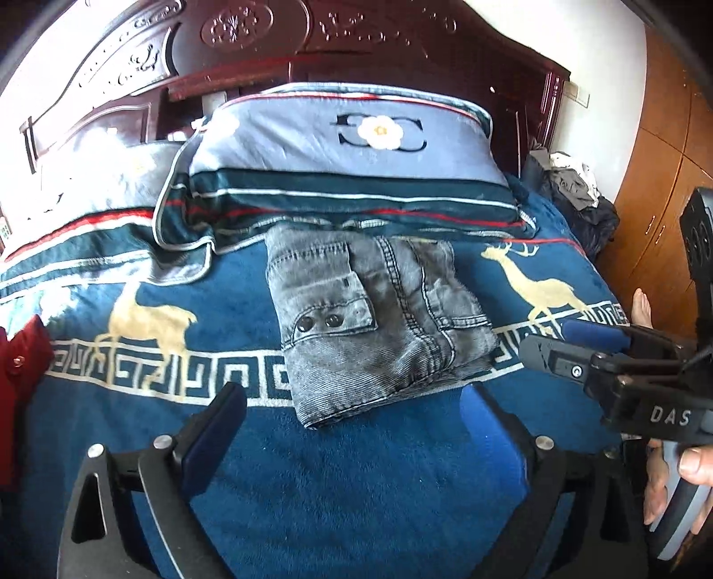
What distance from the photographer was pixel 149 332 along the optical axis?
0.257 m

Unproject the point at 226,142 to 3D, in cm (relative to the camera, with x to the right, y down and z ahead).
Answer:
(-21.9, -28.4, 37.9)

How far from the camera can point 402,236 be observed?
40.9 cm

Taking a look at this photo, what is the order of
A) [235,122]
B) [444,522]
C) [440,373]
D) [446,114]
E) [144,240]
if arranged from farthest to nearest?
[446,114], [235,122], [144,240], [440,373], [444,522]

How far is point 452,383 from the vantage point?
0.815 ft

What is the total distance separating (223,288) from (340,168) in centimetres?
27.8

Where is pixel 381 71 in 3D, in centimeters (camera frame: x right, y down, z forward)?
(7.4, -58.7, 49.5)

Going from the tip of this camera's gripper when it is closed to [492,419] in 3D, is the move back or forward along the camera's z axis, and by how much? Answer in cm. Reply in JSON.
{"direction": "back", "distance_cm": 4.8}

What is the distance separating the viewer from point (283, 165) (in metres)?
0.404

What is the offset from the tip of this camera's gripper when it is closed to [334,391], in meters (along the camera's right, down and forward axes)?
(-0.012, 0.025, 0.053)

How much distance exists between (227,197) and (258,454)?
36.8 cm

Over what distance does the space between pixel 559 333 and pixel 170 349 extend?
1.608 ft

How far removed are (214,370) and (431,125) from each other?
55.6cm

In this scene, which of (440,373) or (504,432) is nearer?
(504,432)

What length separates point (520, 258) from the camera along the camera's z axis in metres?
0.401

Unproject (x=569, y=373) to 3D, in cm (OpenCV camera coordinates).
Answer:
(10.2, 3.1, 9.5)

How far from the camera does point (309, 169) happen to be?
1.360 ft

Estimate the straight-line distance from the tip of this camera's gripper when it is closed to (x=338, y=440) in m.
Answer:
0.108

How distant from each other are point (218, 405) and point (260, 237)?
333 millimetres

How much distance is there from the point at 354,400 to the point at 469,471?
0.124 meters

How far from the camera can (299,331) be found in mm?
218

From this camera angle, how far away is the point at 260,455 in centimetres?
18.8

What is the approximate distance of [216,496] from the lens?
0.516 feet

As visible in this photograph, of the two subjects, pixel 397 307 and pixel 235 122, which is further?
pixel 235 122

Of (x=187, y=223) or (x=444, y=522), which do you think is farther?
(x=187, y=223)

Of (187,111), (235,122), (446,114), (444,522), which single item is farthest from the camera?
(187,111)

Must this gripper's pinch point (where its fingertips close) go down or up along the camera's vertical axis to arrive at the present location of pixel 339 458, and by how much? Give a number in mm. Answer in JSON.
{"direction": "down", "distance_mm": 87}
